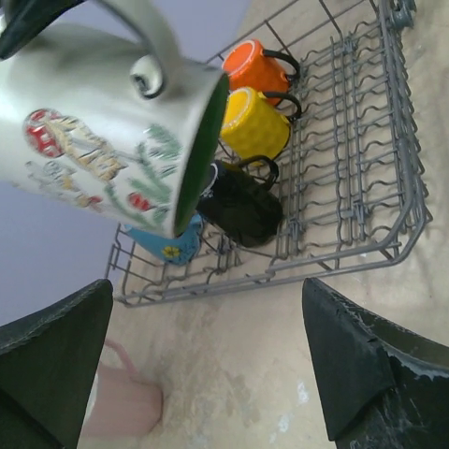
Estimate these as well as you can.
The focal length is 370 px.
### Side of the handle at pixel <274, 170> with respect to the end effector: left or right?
right

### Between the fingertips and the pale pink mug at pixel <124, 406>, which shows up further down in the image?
the pale pink mug at pixel <124, 406>

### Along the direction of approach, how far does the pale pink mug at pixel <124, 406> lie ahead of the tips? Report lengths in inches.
2.1in

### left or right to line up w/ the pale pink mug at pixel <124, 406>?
left

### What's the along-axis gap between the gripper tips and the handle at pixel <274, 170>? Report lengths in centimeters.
31.2cm

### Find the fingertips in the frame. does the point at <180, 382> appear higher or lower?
lower

